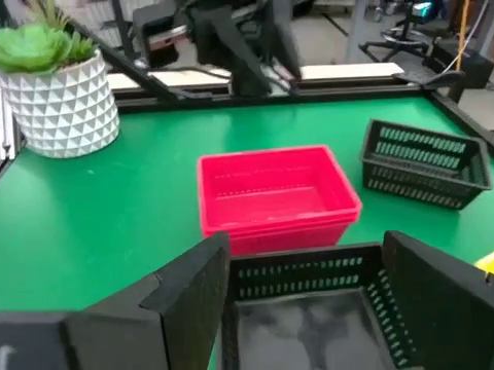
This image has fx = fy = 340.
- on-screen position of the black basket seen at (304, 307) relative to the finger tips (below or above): below
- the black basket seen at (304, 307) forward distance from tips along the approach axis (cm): 15.3
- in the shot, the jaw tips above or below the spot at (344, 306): above
